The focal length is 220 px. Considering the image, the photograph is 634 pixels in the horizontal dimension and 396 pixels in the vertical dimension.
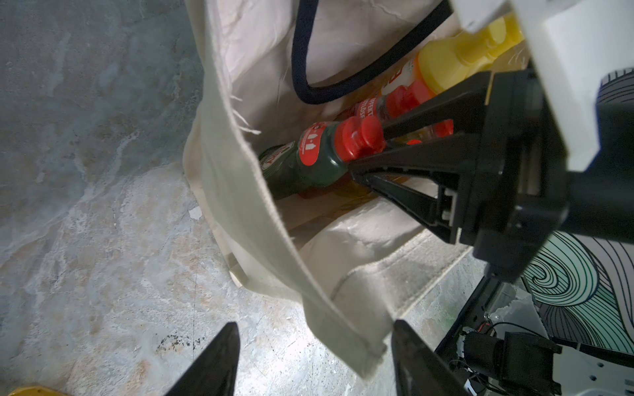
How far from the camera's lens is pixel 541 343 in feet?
1.118

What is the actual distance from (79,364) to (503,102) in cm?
38.9

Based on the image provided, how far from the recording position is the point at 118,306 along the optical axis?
231 millimetres

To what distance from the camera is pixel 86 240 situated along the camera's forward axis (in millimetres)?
230

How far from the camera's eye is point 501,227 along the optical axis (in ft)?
0.335

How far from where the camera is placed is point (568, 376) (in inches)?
11.89

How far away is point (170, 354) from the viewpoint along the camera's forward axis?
242mm

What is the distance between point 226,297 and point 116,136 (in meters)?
0.219

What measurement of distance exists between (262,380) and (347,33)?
372 mm

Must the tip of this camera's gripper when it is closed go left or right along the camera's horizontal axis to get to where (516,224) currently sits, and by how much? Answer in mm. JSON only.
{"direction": "right", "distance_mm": 88}

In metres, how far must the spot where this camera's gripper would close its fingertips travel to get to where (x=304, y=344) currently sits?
0.249

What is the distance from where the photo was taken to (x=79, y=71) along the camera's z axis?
253 millimetres

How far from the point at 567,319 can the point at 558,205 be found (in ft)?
2.581

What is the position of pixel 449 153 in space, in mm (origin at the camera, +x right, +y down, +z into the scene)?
(71, -23, 115)

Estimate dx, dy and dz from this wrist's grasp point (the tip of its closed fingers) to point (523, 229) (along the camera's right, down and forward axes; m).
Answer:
(0.091, -0.040, 0.000)

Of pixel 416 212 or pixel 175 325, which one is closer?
pixel 416 212

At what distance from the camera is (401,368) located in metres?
0.081

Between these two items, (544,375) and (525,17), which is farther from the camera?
(544,375)

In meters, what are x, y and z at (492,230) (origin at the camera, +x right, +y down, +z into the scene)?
(0.085, 0.013, 0.105)

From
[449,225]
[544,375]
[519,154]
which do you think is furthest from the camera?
[544,375]

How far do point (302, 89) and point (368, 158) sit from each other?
10.5 cm

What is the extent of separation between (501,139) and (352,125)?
0.087 meters

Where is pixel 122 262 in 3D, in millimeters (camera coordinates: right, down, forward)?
(-206, 60, 239)

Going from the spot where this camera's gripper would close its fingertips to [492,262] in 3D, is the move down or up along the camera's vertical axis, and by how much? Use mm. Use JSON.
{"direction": "up", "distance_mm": 20}

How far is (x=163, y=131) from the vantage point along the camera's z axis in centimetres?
27.9

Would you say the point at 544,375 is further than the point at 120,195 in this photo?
Yes

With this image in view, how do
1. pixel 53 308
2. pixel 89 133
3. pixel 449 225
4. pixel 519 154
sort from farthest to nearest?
pixel 89 133 → pixel 53 308 → pixel 449 225 → pixel 519 154
